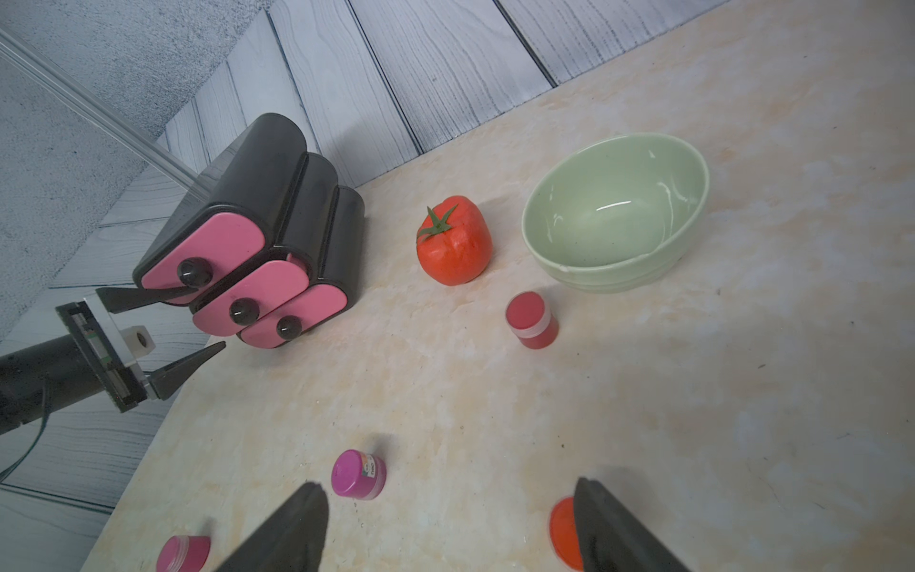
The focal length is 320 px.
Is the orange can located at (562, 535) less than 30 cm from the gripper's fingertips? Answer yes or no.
yes
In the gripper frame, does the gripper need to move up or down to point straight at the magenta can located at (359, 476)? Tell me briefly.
Move down.
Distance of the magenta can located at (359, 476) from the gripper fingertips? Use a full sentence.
The distance separating the magenta can located at (359, 476) from the fingertips is 19 cm.
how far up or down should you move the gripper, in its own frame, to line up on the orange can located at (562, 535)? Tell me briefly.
You'd move 8 cm down.
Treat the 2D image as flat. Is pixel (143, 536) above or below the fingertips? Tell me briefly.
Pixel (143, 536) appears below the fingertips in the 2D image.
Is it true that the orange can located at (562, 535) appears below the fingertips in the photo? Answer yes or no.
Yes.
